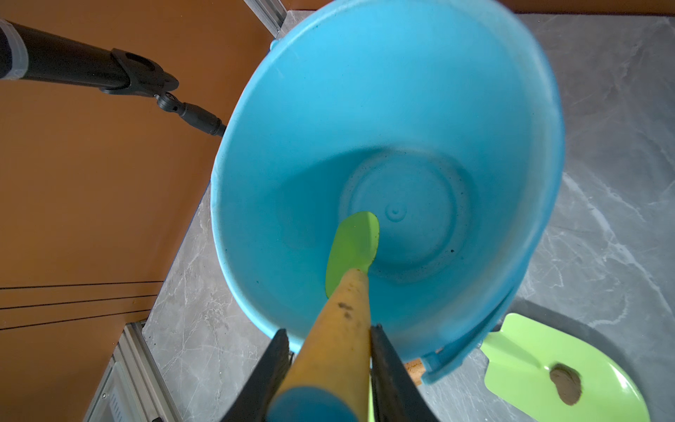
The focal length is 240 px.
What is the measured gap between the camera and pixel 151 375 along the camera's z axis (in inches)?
18.22

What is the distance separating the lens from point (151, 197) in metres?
0.48

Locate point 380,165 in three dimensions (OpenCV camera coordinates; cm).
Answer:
(5.1, -3.9, 24.1)

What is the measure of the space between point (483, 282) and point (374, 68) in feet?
0.52

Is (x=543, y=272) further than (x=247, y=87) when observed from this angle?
Yes

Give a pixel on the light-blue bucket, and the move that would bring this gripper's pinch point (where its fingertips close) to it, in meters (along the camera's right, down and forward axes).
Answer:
(365, 90), offset (0.029, -0.141, 0.104)

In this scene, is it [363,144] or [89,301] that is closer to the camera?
[363,144]

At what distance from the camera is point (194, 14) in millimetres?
416

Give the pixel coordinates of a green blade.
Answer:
[352,248]

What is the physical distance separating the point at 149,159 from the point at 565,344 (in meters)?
0.62

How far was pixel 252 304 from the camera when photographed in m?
0.14

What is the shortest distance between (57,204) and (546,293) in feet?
2.16

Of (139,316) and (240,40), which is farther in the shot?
(139,316)

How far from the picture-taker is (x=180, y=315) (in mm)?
452

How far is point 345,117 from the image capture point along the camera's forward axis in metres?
0.22

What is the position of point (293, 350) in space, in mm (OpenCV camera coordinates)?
(-19, 69, 121)

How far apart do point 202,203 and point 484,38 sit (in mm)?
512

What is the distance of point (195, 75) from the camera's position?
45.2 cm

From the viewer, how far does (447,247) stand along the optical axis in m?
0.20
